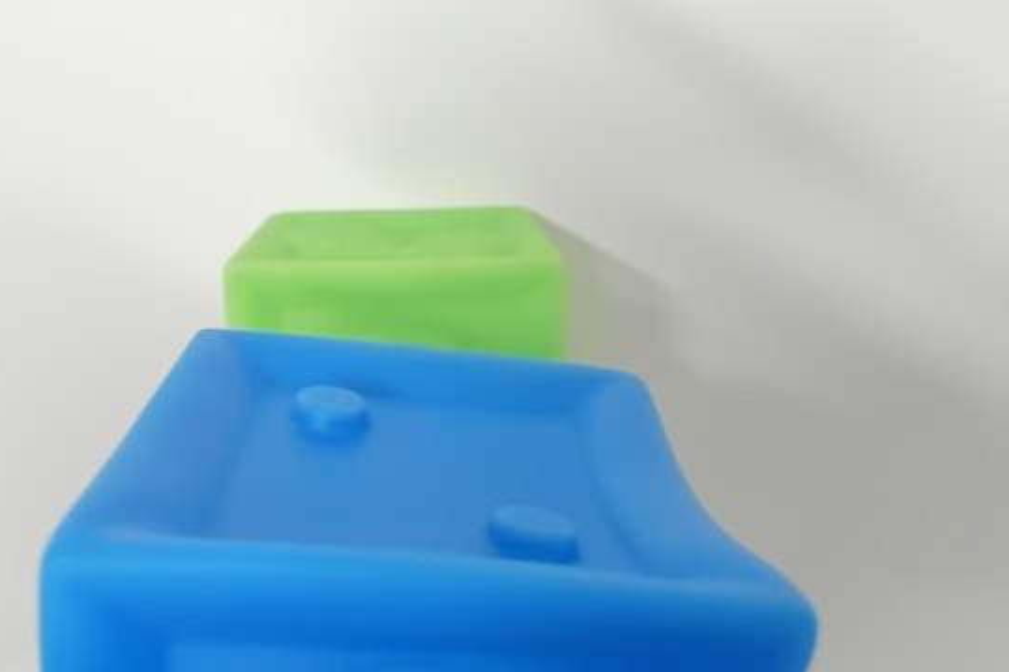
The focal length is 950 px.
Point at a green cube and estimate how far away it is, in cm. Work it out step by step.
Pixel: (453, 277)
Edge pixels: (232, 258), (566, 285)
Size in pixels = sqrt((566 - 232)^2 + (285 - 258)^2) = 335 px
True size: about 5.3 cm
Distance from the camera = focal length * true size / size in pixels = 950 * 5.3 / 335 = 15.0 cm
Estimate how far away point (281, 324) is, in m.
0.150
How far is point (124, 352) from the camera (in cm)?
20.3
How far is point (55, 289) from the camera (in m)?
0.199
